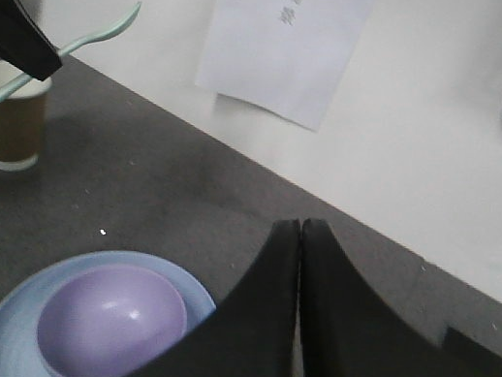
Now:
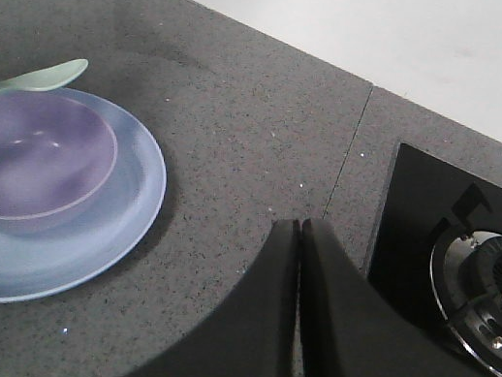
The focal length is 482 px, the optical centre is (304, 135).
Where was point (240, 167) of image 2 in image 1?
hidden
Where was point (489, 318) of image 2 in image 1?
out of view
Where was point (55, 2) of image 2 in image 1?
[154, 168]
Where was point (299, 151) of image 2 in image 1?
hidden
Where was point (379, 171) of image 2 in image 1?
hidden
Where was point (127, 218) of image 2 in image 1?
out of view
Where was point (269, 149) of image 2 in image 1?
hidden
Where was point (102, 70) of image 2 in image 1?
[183, 233]
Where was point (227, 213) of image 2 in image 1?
out of view
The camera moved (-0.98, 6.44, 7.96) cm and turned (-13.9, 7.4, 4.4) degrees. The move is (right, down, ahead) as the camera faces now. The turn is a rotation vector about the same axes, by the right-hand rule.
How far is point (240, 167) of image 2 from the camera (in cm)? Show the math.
Match in image 1: hidden, so can't triangulate
Estimated depth ≈ 50.5 cm
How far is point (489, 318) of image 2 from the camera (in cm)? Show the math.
Match in image 1: out of view, so can't triangulate
Estimated depth ≈ 42.8 cm
